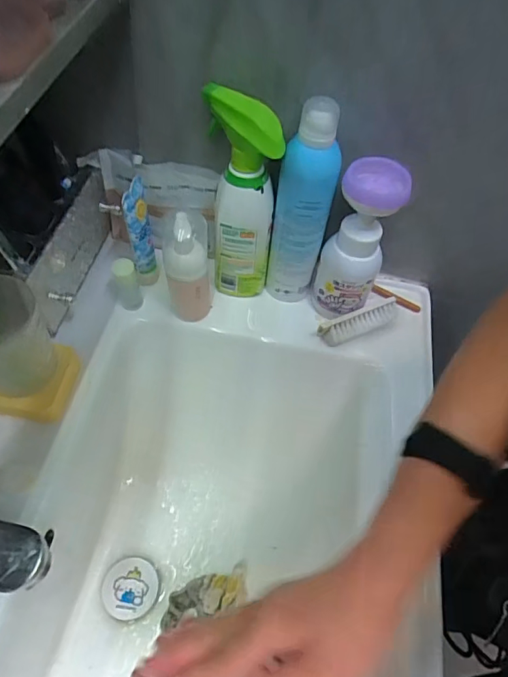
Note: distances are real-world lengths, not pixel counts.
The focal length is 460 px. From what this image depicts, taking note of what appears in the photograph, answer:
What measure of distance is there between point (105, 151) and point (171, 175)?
0.08 meters

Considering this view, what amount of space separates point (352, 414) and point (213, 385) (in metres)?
0.18

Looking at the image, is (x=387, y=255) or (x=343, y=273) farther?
(x=387, y=255)

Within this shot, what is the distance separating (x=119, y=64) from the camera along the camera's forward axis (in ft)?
1.47

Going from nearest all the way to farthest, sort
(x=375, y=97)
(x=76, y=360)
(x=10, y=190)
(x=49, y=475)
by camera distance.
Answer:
1. (x=375, y=97)
2. (x=10, y=190)
3. (x=76, y=360)
4. (x=49, y=475)

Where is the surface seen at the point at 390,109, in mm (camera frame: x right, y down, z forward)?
(123, -206, 415)

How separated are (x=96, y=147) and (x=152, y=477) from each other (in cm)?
40.7

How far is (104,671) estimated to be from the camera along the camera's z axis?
497 mm

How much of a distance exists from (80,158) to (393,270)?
40.6cm

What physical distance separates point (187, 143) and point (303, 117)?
0.563ft

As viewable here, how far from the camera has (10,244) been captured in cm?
46.6

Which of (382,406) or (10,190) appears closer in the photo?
(10,190)

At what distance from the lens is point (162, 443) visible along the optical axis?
60.4 cm

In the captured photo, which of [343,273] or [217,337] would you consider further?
[217,337]

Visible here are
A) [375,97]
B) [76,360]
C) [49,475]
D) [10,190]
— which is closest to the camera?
[375,97]

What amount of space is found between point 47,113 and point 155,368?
0.994 ft

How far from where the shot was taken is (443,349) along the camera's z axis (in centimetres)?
67.3

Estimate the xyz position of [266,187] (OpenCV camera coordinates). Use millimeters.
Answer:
(13, -155, 475)

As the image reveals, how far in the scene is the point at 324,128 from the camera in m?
0.41

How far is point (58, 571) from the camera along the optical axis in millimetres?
534

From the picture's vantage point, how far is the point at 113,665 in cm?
50.3

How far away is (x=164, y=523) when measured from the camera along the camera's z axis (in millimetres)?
585

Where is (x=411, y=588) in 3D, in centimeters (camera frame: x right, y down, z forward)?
(10.0, 15.9, 29.4)
